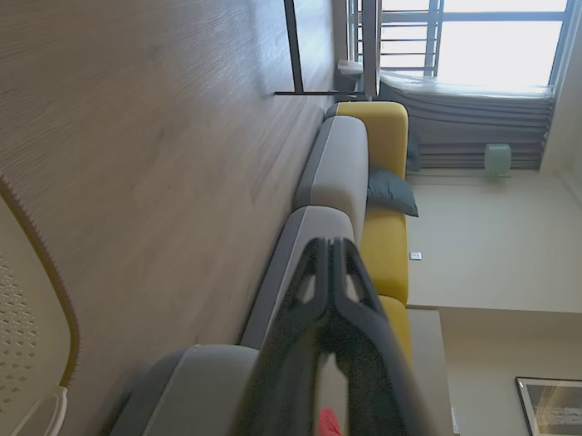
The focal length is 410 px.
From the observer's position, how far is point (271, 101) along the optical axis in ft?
5.777

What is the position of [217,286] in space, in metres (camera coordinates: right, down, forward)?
(-0.221, 0.205, 1.274)

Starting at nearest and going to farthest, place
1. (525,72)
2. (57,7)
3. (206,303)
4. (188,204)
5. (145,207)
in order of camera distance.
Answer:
(57,7) → (145,207) → (188,204) → (206,303) → (525,72)

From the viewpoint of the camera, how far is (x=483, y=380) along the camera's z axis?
2434 millimetres

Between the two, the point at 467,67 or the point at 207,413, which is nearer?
the point at 207,413

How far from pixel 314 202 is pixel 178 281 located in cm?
114.0

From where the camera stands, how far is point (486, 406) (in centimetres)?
230.3

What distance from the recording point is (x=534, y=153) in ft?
12.165

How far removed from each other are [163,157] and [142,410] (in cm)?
51.7

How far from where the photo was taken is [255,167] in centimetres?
157.3

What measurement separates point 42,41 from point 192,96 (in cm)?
46.2

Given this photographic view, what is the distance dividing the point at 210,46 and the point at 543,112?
3476 mm

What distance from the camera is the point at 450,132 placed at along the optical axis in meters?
3.770

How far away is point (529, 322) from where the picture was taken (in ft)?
8.237

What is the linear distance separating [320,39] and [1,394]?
2805 mm

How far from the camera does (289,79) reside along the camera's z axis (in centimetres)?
203.3

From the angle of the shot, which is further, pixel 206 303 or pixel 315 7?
pixel 315 7

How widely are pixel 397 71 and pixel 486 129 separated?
102.7 cm

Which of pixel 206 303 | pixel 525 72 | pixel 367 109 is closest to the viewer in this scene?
pixel 206 303

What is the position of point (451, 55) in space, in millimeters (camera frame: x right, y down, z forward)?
(1476, -1521, 3555)

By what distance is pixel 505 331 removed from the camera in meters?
2.588

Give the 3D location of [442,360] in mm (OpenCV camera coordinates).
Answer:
(842, 801, 2228)

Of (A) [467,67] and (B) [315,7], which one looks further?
(A) [467,67]
